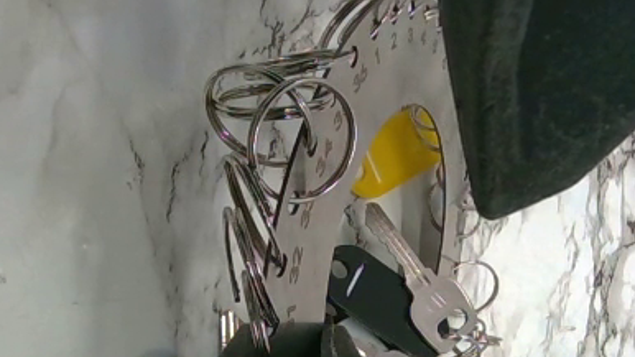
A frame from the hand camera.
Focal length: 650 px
The silver key located at x=438, y=300 sits on which side of the fingers, left or right?
[A] left [B] right
Answer:
[B]
Distance the end effector must still advance to draw level with the silver key located at x=438, y=300?
[A] 4.1 centimeters [B] 1.9 centimeters
Answer:
[A]
